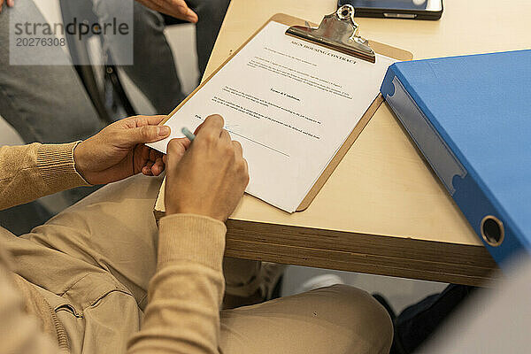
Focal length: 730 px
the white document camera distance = 83.4 cm
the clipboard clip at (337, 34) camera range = 89.7 cm
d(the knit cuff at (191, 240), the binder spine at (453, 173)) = 27.5 cm
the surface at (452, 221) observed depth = 74.6 cm
